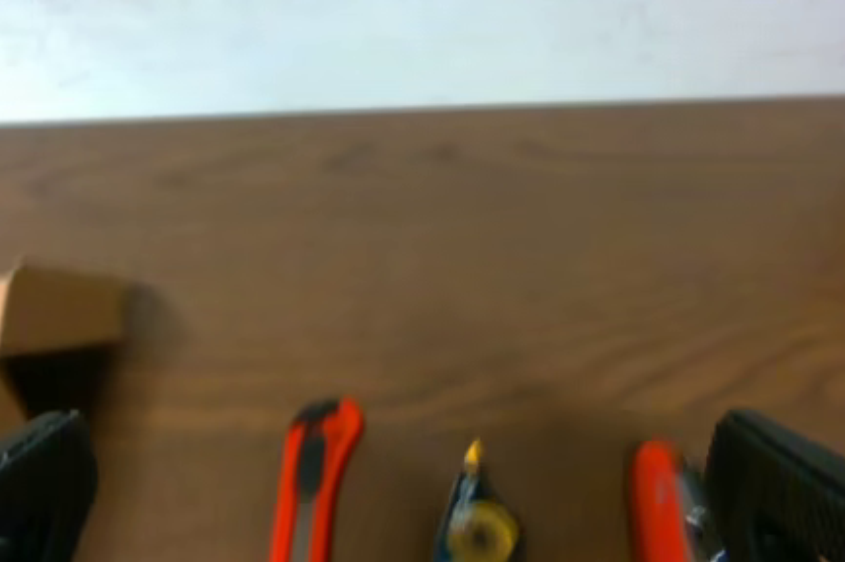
distance from fingertips to the orange utility knife near (326,428):
10 inches
